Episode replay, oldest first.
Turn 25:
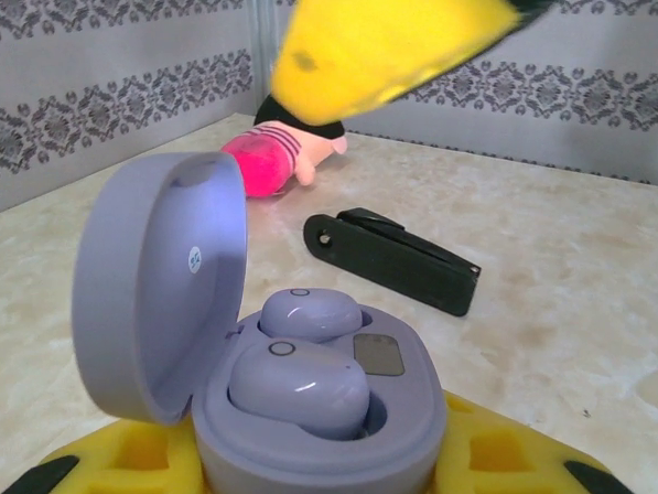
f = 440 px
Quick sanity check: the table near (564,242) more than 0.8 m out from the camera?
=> No
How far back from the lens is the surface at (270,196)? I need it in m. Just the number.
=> 0.506
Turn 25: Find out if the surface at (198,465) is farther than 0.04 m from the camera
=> Yes
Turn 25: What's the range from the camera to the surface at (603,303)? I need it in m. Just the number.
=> 0.345
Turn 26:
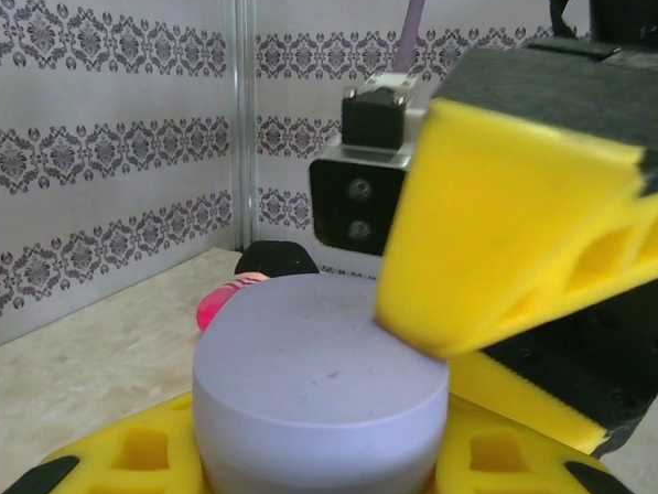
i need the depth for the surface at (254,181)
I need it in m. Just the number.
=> 0.837
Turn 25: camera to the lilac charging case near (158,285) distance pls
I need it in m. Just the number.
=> 0.072
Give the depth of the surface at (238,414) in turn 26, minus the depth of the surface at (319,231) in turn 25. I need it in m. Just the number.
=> -0.333
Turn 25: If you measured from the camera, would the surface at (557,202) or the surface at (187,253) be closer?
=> surface at (187,253)
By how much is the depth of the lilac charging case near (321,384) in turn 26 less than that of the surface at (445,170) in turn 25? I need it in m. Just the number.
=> 0.508
